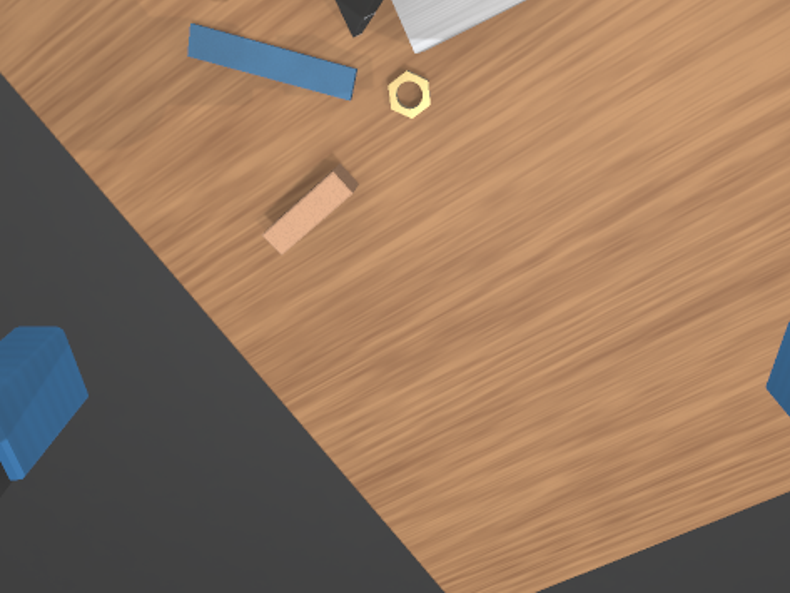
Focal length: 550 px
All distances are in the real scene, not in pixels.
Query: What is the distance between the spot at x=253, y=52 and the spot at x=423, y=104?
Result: 3.4 inches
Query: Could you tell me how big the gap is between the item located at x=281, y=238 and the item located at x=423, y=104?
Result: 1.6 inches
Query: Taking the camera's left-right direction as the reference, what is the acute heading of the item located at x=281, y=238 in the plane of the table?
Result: 42°
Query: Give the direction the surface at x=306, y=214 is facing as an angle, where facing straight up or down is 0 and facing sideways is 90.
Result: 0°
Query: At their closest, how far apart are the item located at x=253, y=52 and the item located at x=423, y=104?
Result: 0.7 inches
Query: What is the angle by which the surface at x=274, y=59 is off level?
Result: 0°
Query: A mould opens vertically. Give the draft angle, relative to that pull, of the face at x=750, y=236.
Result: 90°
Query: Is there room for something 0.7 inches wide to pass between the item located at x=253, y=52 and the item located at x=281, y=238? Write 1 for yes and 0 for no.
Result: 1
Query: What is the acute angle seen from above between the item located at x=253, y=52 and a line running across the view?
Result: 13°
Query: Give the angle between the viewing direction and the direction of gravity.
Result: 25°
